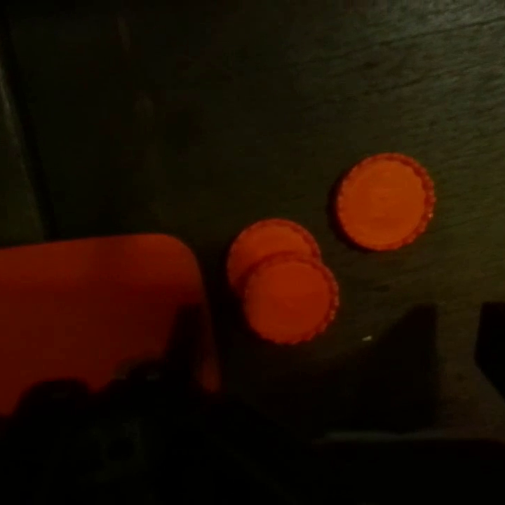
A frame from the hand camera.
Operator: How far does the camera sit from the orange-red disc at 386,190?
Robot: Approximately 164 millimeters.
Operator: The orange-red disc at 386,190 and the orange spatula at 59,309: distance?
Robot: Approximately 111 millimeters.
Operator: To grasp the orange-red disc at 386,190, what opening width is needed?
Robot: Approximately 32 millimeters.
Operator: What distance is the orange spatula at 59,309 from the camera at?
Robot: Approximately 163 millimeters.
